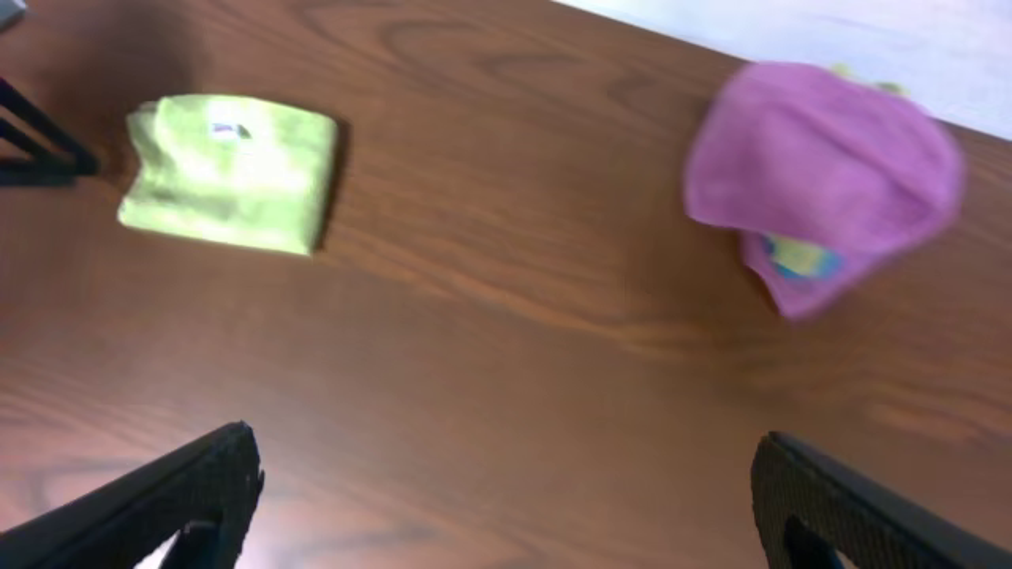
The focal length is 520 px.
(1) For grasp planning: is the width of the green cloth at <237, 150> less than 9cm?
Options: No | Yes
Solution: No
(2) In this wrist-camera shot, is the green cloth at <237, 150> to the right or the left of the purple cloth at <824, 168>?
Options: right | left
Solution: left
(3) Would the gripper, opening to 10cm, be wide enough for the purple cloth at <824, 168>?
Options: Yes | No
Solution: No
